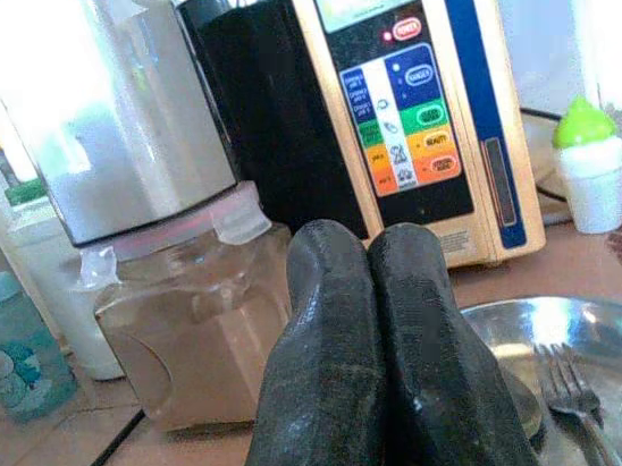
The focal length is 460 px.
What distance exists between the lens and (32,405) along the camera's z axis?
1.334 feet

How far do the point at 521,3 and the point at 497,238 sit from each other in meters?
0.247

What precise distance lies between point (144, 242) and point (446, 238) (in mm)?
219

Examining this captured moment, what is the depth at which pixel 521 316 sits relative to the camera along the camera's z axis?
0.853 ft

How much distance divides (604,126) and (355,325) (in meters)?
0.385

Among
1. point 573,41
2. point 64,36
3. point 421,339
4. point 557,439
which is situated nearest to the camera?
point 421,339

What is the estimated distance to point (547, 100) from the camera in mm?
444

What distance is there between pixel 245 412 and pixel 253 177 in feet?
0.617

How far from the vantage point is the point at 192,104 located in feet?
0.958

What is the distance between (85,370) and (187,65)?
0.309 m

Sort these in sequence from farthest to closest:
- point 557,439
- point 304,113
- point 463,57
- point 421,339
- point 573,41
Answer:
point 573,41, point 304,113, point 463,57, point 557,439, point 421,339

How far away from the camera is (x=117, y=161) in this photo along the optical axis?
24.8cm

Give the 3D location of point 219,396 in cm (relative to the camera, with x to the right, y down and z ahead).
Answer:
(-5.6, 10.0, 28.1)

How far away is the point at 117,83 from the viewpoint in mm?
242

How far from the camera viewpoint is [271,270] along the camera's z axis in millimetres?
295

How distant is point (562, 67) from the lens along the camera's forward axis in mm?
432

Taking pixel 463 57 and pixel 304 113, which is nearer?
pixel 463 57

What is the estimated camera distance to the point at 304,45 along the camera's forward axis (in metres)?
0.335

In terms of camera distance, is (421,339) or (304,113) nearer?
(421,339)

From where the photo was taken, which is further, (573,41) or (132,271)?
(573,41)

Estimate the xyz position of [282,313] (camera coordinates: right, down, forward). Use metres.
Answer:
(-0.018, 0.052, 0.295)

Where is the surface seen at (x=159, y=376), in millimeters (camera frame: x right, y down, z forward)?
(-95, 90, 289)
